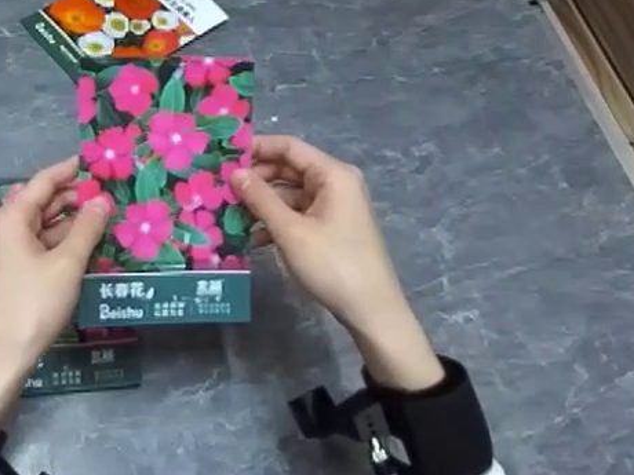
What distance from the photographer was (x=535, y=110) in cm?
80.2

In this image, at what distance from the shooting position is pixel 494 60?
0.820 metres

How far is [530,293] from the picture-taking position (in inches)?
27.60

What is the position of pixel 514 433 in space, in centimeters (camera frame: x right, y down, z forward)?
(13.3, 13.7, 63.9)

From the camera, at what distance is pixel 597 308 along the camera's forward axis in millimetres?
717

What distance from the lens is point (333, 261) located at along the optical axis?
1.519ft

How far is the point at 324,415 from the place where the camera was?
512mm

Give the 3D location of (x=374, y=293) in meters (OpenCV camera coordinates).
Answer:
(0.030, 0.030, 0.464)

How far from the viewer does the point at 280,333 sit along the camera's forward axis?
0.604 metres

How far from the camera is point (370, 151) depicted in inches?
28.05

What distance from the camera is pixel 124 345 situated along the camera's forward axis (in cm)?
55.0

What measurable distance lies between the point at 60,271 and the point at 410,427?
0.215 m

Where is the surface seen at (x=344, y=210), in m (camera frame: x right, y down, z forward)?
(0.015, -0.016, 0.470)
